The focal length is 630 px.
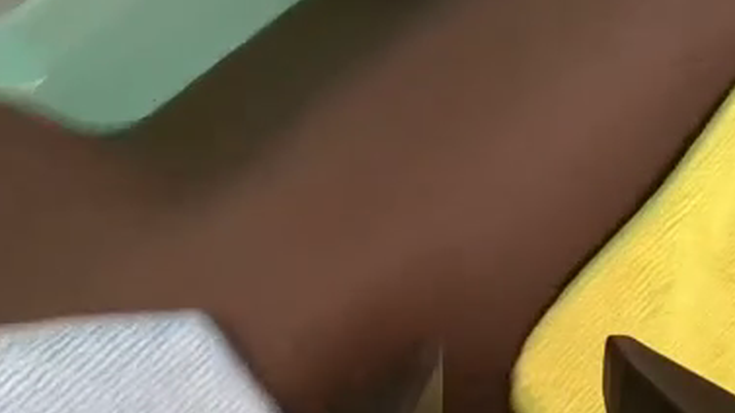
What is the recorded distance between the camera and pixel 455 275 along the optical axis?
175mm

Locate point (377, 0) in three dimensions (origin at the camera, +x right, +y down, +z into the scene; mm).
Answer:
(4, -61, 196)

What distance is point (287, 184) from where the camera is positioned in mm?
182

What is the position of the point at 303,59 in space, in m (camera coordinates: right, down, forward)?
(-0.018, -0.042, 0.191)

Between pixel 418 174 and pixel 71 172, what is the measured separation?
0.304 feet

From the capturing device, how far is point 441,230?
0.585 feet

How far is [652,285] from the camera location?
16.9cm

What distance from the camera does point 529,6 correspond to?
196 millimetres

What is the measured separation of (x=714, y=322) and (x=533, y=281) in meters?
0.06

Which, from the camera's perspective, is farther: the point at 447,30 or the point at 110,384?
the point at 447,30

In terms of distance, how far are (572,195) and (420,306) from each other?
0.06 metres

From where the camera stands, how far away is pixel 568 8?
0.643 ft

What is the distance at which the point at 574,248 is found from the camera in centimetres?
17.7

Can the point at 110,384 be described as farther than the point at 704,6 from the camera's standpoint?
No

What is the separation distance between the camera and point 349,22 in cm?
19.4

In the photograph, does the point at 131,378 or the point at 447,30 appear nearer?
the point at 131,378

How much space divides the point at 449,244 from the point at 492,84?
51mm

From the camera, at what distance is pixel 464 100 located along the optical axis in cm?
18.8

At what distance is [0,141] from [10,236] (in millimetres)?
26

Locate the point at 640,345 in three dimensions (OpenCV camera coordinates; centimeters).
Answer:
(4.4, 2.2, 9.4)

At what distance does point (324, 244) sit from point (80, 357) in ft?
0.21
